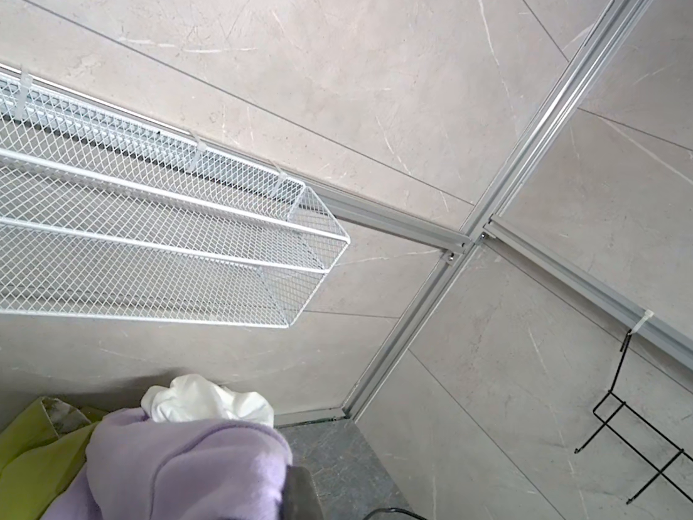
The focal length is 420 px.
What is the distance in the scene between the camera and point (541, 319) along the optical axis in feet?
2.464

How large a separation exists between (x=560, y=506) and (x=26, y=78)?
851 mm

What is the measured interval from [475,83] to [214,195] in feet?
1.334

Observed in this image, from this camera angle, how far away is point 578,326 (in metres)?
0.715

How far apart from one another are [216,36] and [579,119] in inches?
24.37

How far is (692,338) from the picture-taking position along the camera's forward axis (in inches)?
24.85

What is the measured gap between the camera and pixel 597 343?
697 mm

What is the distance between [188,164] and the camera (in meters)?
0.413

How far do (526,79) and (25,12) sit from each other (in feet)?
2.169

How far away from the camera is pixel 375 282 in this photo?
76.1cm

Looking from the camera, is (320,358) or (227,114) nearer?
(227,114)

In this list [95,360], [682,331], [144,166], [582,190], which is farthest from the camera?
[582,190]

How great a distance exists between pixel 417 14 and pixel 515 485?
0.680 metres

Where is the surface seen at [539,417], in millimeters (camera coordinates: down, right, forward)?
(236, 298, 736)

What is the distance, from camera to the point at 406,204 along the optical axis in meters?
0.694

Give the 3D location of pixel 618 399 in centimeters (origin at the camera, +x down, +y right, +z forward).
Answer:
(18.5, 37.4, 66.9)

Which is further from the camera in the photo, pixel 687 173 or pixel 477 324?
pixel 477 324

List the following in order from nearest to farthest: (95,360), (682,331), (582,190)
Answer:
(95,360) → (682,331) → (582,190)

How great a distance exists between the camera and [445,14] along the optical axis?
535 mm

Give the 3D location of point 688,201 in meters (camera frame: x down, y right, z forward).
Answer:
(-0.074, 0.450, 0.656)

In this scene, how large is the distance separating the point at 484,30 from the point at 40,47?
0.523 metres

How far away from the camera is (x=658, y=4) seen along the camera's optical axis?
705 millimetres

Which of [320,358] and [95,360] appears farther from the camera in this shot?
[320,358]
